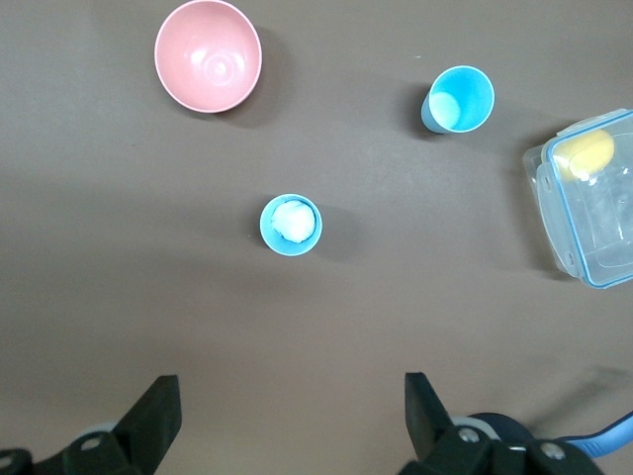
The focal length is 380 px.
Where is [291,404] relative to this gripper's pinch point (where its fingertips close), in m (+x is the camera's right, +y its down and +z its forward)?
(-0.033, 0.199, 0.434)

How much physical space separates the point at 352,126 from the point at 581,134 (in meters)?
0.288

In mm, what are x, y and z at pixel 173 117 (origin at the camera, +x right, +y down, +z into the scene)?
(-205, -172, 537)

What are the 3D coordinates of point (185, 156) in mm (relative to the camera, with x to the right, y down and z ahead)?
(-190, -117, 545)

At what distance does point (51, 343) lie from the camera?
1.938 ft

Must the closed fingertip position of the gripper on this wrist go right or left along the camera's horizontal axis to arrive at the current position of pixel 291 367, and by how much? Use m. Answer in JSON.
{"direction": "left", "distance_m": 0.032}

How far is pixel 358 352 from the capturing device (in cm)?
58.3

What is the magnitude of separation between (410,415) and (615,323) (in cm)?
59.9

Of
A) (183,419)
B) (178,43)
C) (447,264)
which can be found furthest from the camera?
(183,419)

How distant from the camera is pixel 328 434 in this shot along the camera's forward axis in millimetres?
604

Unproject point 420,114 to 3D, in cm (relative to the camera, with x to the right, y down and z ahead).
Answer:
(14.2, -17.4, 53.2)

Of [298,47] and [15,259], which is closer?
[298,47]

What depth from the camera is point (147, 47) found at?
0.524 metres

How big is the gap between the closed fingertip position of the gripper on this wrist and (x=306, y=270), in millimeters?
403

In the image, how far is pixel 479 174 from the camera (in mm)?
542

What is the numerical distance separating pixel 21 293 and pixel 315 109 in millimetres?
523

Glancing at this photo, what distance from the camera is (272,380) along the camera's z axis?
592 mm

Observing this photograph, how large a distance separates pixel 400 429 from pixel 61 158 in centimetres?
65.3

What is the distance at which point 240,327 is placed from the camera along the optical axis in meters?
0.580

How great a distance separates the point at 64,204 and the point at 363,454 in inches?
23.54

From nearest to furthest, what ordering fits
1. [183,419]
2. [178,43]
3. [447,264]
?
[178,43] → [447,264] → [183,419]

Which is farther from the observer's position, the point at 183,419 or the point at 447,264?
the point at 183,419

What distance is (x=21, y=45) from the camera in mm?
525

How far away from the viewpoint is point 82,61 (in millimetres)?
528

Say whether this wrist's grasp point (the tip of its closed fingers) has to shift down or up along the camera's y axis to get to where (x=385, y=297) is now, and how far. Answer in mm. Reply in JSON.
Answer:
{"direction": "down", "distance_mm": 27}

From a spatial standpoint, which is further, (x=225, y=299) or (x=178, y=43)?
(x=225, y=299)

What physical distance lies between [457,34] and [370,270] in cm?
34.7
